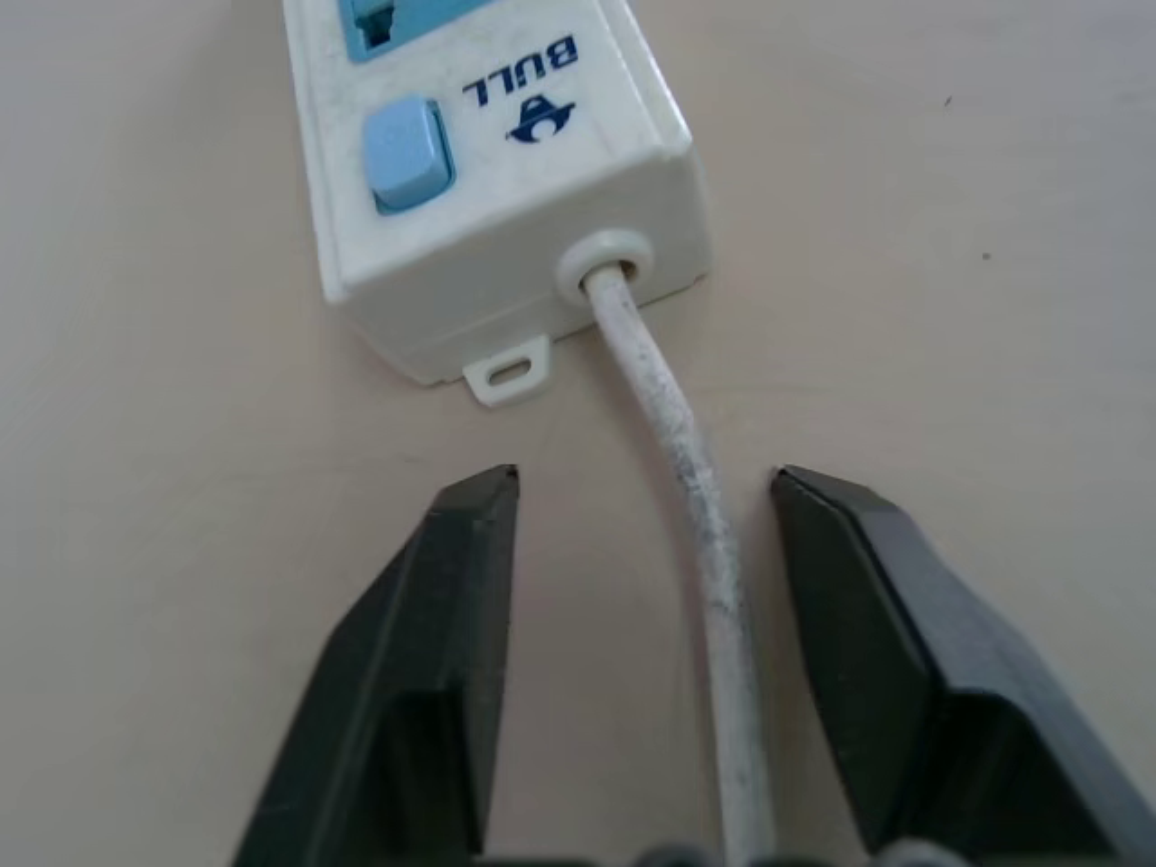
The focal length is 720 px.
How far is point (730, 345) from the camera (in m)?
0.116
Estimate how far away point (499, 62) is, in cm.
10.8
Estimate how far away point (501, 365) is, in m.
0.122
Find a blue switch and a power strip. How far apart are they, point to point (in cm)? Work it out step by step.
Blue switch: at (407, 149), depth ≈ 10.2 cm
Power strip: at (499, 149), depth ≈ 10.2 cm
Offset in the image plane ≈ 1.3 cm
Depth offset = 10.2 − 10.2 = 0.0 cm
Distance = √(offset in the image plane² + depth offset²) = √(1.3² + 0.0²) = 1.3 cm
